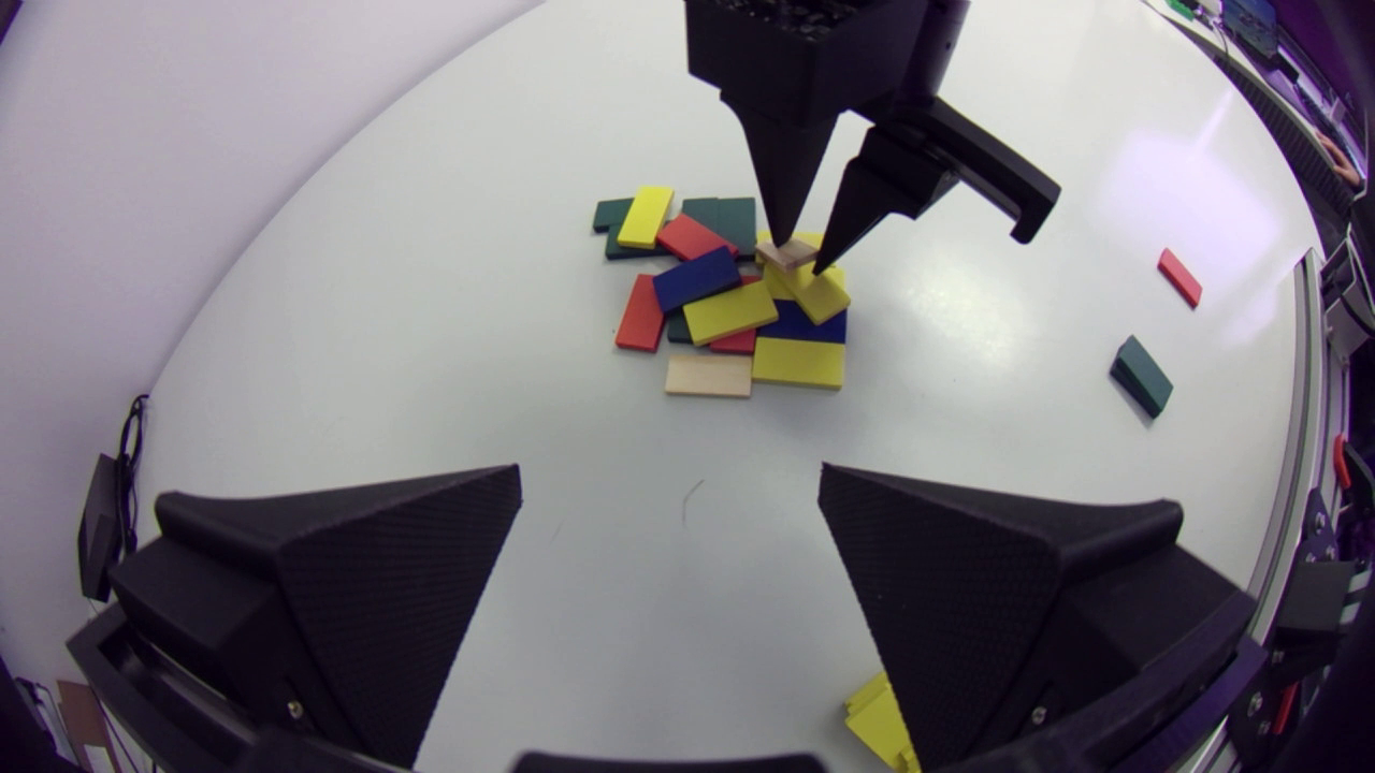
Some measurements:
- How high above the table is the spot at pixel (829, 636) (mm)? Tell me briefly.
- Its height is 0 mm.
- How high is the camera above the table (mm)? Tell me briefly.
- It's 213 mm up.
